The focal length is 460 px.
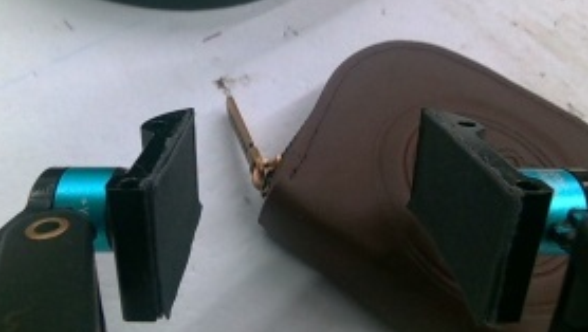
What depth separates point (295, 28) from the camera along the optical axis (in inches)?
7.09

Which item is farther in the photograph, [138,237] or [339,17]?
[339,17]

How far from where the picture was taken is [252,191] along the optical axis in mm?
139

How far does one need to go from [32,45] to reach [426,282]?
0.140 metres

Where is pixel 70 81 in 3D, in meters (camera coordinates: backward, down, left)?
(-0.142, -0.027, 0.072)

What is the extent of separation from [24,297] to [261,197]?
0.087 metres

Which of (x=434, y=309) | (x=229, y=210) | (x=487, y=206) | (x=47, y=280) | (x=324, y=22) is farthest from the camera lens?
(x=324, y=22)

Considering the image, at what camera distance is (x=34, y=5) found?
154mm

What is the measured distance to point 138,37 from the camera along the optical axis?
0.158m

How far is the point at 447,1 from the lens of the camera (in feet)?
0.707

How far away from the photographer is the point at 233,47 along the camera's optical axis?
0.549ft

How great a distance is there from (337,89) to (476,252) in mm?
69

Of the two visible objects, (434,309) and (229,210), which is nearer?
(434,309)

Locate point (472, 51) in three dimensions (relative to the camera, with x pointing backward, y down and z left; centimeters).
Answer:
(-20.0, -4.9, -7.7)

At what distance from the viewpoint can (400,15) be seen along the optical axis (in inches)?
7.93

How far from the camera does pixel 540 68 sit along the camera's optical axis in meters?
0.206

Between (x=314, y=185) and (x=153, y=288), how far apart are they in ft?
0.175

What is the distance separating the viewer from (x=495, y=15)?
21.9 centimetres

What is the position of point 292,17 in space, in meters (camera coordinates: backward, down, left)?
(-0.183, -0.060, 0.001)

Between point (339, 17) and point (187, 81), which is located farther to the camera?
point (339, 17)

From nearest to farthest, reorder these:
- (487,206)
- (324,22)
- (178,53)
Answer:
(487,206) → (178,53) → (324,22)

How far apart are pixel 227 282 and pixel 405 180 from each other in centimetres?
5.4

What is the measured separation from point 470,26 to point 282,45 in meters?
0.093
